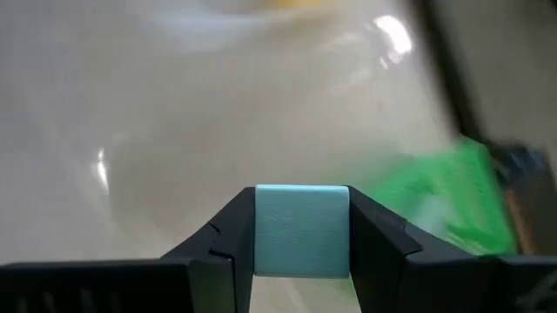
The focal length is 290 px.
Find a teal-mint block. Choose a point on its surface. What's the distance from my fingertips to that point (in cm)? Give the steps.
Where the fingertips would meet: at (304, 202), depth ≈ 10.9 cm
Teal-mint block: at (301, 229), depth ≈ 8.9 cm
Ahead = object depth − fingertip depth = 8.9 − 10.9 = -2.0 cm
Right of the fingertips ≈ -0.3 cm
Down from the fingertips ≈ 0.5 cm
Total distance = √(ahead² + right² + down²) = √((-2.0)² + (-0.3)² + 0.5²) = 2.1 cm
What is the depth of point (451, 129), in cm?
32.2
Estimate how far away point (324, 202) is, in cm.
9.0
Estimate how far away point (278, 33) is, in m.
0.237
